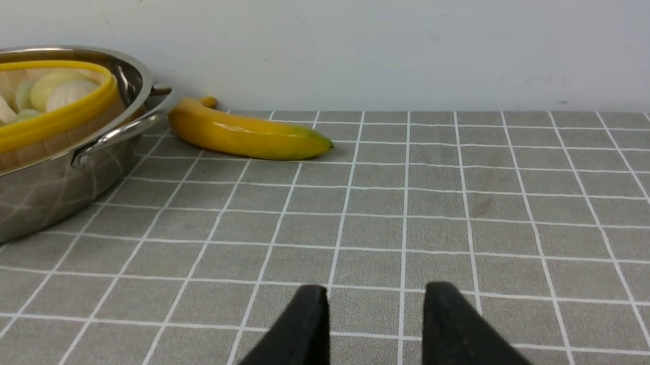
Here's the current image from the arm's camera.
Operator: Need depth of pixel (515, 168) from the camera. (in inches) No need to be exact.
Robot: 19
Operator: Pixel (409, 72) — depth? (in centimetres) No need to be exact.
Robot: 58
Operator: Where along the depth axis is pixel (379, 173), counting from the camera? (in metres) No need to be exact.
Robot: 0.49
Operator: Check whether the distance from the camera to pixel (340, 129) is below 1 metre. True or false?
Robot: True
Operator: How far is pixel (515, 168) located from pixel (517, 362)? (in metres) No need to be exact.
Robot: 0.42
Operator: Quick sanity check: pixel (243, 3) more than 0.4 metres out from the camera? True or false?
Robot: True
